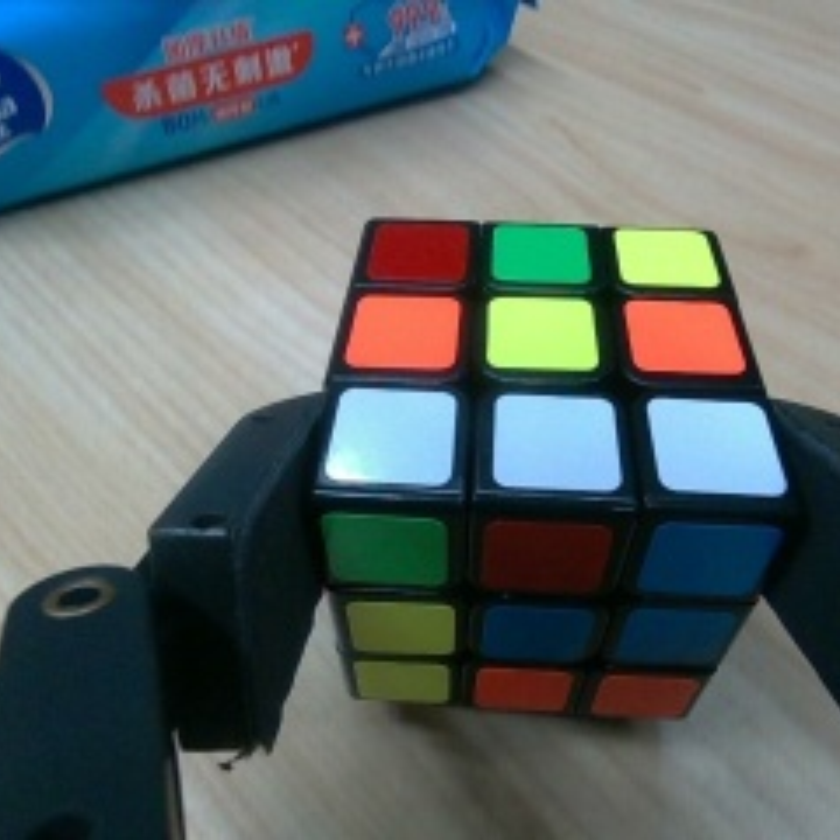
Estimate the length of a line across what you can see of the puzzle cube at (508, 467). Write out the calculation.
Physical size ≈ 5.0 cm
Edge pixels: (324, 460), (785, 478)
Size in the image = √((785 − 324)² + (478 − 460)²) = 461 px
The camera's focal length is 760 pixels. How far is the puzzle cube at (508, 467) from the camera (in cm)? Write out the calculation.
Distance from the camera = focal length × physical size / size in the image = 760 × 5.0 / 461 = 8.2 cm
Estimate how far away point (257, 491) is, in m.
0.072
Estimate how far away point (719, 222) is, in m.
0.227
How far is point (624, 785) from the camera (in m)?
0.126
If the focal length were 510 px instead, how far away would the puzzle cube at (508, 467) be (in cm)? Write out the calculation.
Distance from the camera = focal length × physical size / size in the image = 510 × 5.0 / 461 = 5.5 cm
